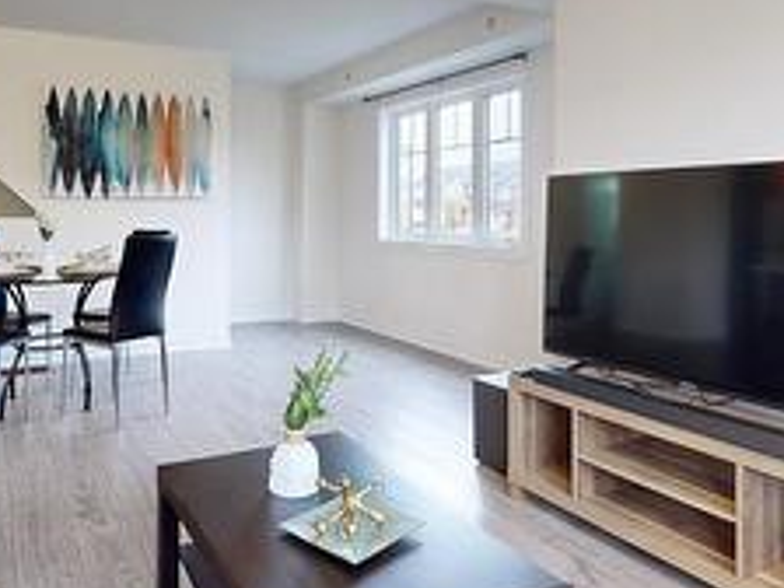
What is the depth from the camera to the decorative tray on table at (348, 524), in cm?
141.5
